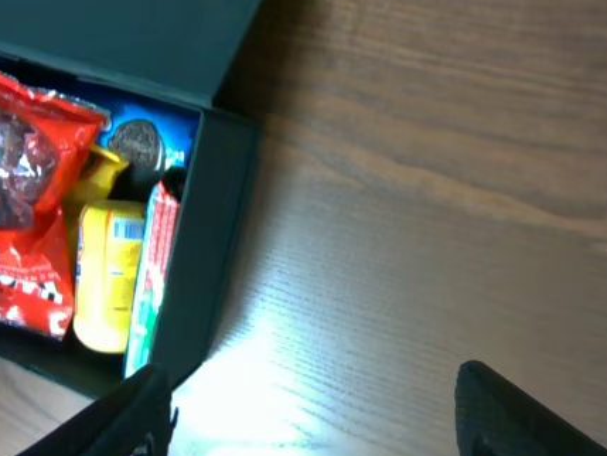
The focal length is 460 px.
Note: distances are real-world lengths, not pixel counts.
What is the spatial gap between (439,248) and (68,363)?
24.5 centimetres

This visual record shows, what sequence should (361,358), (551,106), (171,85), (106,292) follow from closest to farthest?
(171,85), (551,106), (106,292), (361,358)

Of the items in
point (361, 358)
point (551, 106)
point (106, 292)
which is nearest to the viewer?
point (551, 106)

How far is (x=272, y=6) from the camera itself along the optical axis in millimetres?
294

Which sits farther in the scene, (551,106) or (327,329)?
(327,329)

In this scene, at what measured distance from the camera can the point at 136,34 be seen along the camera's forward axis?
0.799ft

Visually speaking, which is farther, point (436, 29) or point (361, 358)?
point (361, 358)

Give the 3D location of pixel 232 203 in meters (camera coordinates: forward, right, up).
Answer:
(0.298, -0.046, 0.016)

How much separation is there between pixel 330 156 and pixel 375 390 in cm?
15.9

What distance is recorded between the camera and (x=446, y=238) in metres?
0.28

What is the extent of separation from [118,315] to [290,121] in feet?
0.54

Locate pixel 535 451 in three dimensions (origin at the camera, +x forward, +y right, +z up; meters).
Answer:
(0.062, 0.032, -0.031)

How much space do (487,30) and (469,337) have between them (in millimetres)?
186

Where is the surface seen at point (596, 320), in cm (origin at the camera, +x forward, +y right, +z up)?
(26.9, 17.4, -5.5)

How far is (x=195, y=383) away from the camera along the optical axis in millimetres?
343

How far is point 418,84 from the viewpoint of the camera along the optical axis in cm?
27.8

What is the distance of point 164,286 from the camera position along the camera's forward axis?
246mm

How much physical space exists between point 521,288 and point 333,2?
0.21 m

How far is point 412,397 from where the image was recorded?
0.994ft

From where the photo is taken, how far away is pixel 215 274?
1.012 ft

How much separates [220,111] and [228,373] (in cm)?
19.3

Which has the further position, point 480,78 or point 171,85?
point 480,78

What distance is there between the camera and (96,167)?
0.31m
